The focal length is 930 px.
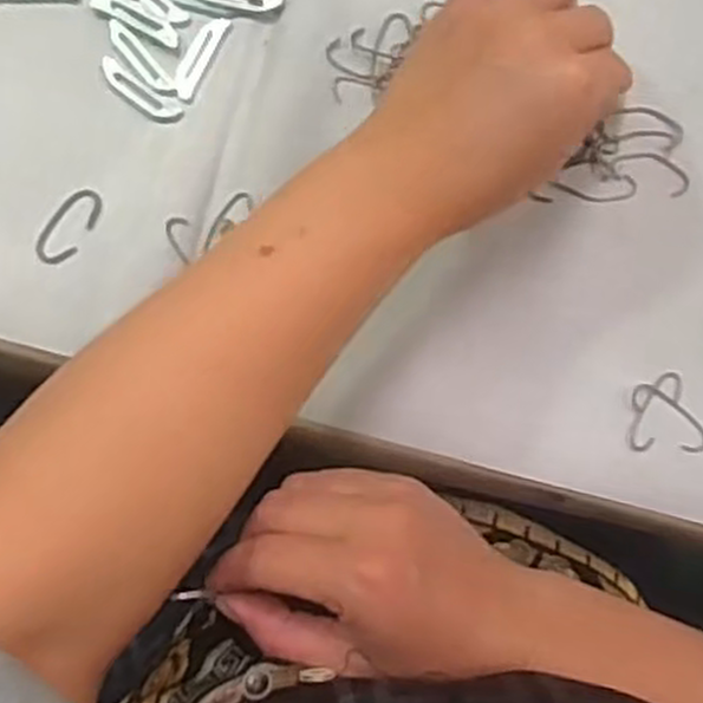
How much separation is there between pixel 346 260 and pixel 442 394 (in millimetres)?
115

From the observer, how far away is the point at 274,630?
1.148 feet

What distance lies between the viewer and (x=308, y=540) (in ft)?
1.08

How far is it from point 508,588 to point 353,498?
0.07 m

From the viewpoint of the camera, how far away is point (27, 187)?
1.485 ft

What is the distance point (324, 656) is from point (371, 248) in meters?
0.15

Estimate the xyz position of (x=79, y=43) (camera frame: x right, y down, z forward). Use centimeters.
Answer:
(-12.0, -13.9, 44.8)

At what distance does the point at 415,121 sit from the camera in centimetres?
33.6

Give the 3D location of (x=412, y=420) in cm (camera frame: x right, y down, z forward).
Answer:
(2.9, 3.2, 42.6)

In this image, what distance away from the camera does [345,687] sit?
32.5 centimetres

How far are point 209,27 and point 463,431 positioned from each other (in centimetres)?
21.7

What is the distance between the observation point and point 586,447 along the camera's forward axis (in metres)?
0.42

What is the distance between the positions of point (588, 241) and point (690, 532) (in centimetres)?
14.6

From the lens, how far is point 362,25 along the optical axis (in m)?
0.43

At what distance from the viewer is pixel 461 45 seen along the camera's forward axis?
0.34 meters

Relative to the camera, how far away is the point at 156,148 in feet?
1.46

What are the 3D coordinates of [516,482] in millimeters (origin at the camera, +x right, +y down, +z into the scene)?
(78, 62, 427)
